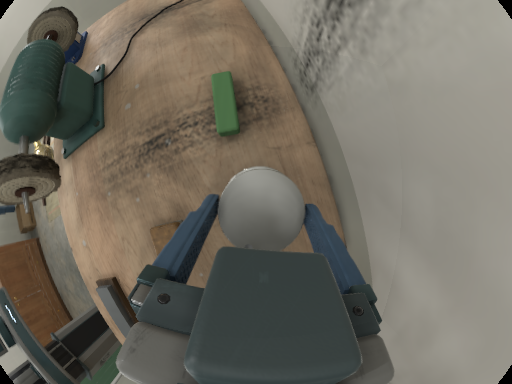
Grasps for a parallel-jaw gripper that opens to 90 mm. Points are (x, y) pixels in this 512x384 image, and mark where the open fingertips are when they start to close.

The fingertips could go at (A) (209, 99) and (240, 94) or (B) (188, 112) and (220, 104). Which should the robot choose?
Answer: A

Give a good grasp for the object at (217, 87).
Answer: [[209, 108], [243, 102]]

